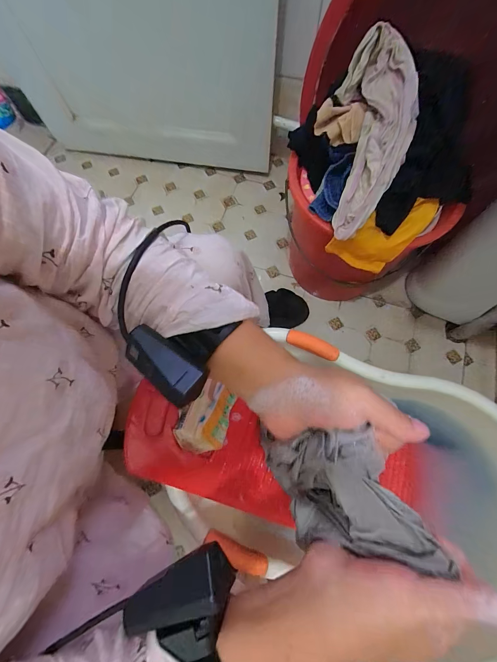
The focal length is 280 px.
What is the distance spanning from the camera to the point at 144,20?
0.294 m

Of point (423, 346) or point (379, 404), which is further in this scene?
point (423, 346)

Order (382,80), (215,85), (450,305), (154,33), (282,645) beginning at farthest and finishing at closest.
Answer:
(450,305) → (215,85) → (382,80) → (154,33) → (282,645)

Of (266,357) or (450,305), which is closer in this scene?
(266,357)

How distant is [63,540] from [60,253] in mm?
226

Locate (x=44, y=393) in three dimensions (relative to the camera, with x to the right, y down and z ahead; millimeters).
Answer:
(-149, 45, 204)

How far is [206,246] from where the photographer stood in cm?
30.8

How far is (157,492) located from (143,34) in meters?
0.591

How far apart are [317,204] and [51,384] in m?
0.463

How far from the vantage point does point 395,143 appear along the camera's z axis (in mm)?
382

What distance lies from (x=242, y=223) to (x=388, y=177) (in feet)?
1.858

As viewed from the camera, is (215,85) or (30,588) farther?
(215,85)

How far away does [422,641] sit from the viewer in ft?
0.521

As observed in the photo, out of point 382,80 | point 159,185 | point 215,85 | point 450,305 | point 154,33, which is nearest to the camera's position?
point 154,33

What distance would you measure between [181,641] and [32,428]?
164mm

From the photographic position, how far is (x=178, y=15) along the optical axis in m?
0.265

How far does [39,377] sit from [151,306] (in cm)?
9.3

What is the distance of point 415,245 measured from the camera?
1.560ft

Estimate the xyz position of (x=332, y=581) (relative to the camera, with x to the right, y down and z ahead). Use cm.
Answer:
(5.5, 16.6, 18.4)

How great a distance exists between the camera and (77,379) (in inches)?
9.23

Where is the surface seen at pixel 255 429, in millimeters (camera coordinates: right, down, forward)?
(10, 152, 430)

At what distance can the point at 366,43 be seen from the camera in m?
0.393

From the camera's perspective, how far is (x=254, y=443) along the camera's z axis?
424 mm
